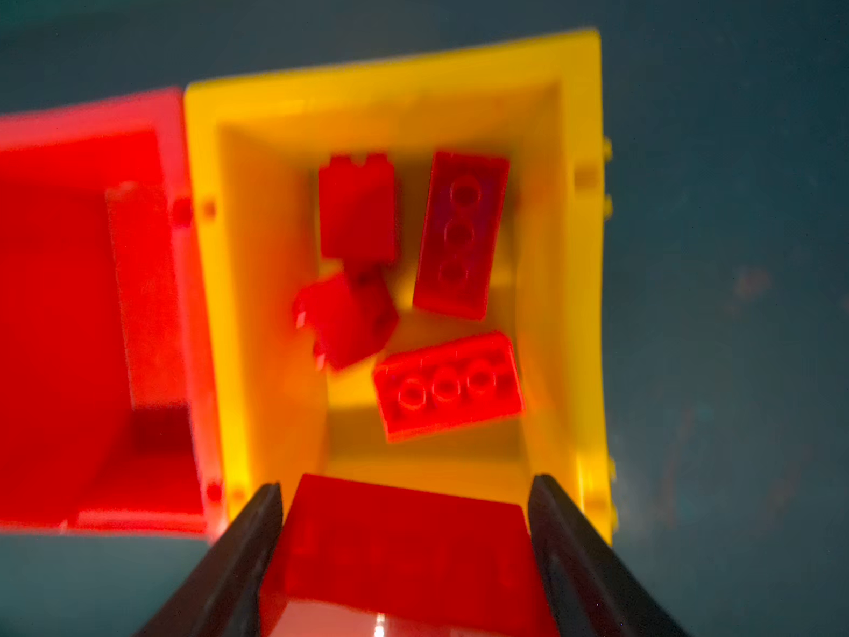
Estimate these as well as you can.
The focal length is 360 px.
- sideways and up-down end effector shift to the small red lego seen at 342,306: 0.015 m left; 0.024 m up
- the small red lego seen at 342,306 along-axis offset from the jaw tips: 0.060 m
